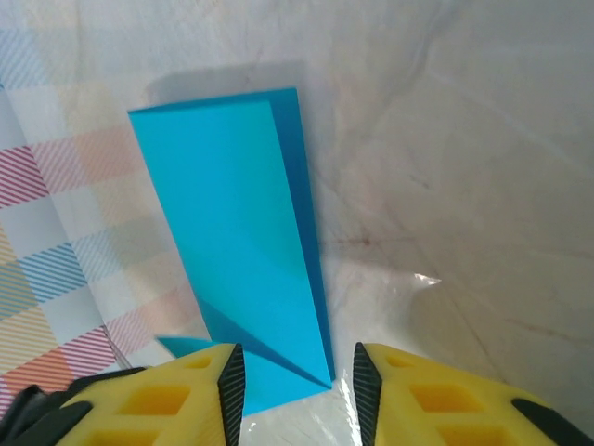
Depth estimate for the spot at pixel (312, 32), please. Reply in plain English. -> Maybe 3 inches.
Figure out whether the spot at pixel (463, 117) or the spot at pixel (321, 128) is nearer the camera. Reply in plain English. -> It's the spot at pixel (463, 117).
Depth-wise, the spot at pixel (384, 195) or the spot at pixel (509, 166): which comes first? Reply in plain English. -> The spot at pixel (509, 166) is nearer the lens.
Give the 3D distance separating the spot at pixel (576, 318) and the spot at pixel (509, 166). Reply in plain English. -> Estimated: 1 inch.
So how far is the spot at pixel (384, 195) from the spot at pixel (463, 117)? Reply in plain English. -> Somewhere around 1 inch.
